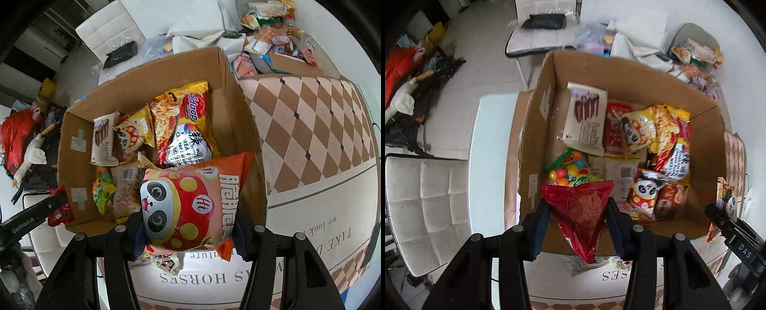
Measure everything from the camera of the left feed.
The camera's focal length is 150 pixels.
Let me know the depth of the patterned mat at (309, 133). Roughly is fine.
Roughly 24 centimeters
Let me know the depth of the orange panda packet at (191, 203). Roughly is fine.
Roughly 8 centimeters
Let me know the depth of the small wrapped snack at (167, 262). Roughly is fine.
Roughly 24 centimeters
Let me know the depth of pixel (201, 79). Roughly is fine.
Roughly 25 centimeters
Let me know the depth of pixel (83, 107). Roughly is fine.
Roughly 25 centimeters
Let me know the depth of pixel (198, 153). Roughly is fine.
Roughly 23 centimeters
